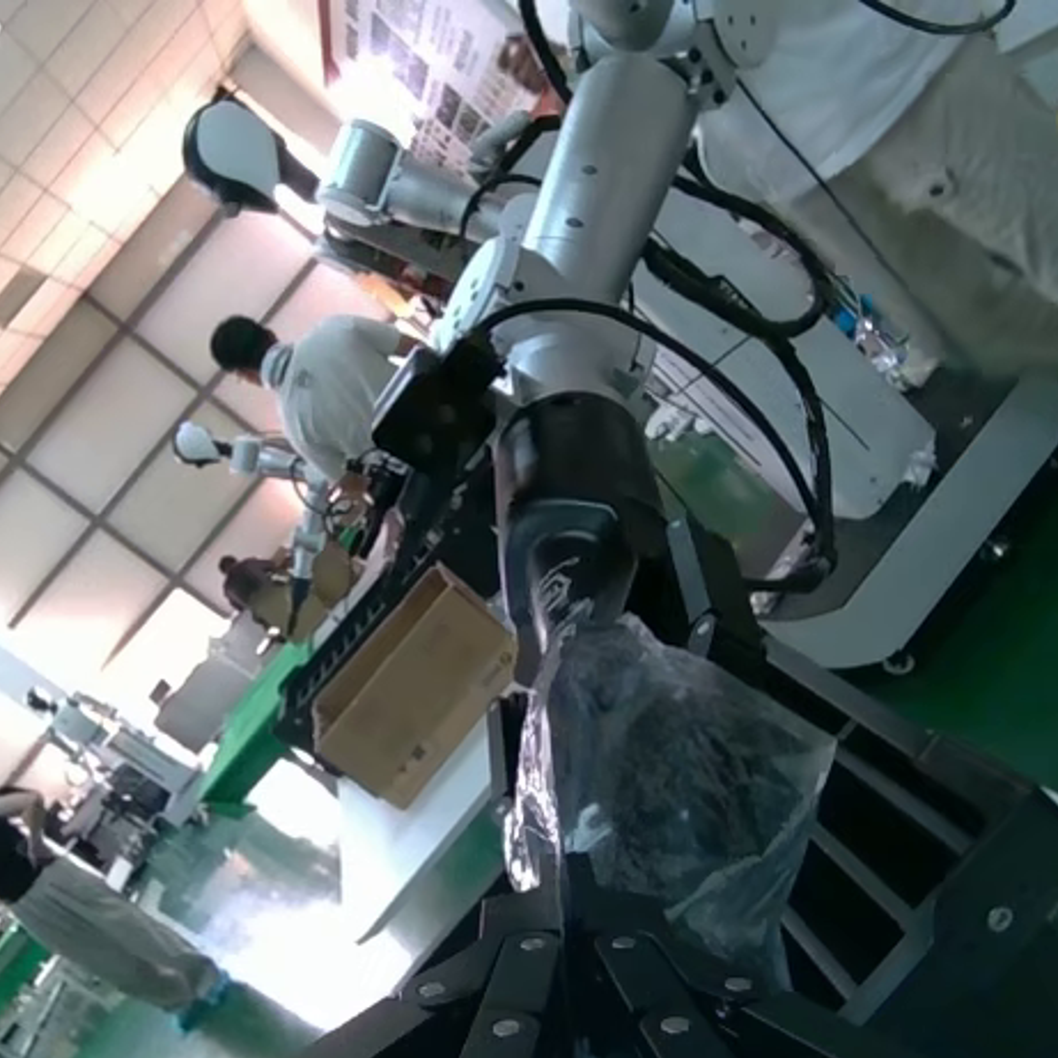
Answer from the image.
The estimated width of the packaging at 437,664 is 0.32 m.
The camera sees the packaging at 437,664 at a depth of 1.31 m.
